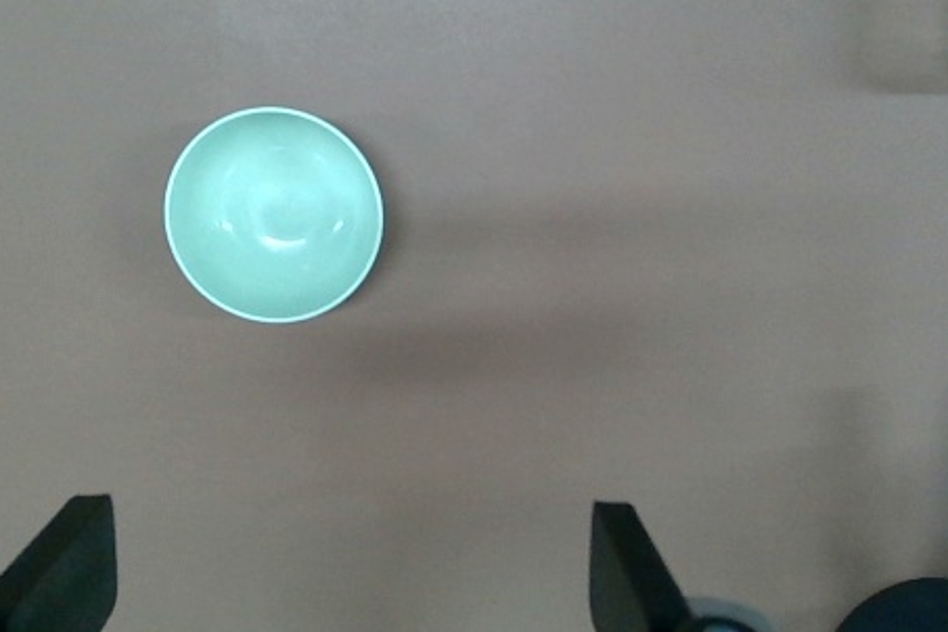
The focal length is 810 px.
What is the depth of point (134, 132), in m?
0.55
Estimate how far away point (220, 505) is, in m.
0.59
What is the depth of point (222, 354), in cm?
57.4
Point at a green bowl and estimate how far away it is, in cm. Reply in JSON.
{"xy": [275, 210], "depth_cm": 54.3}
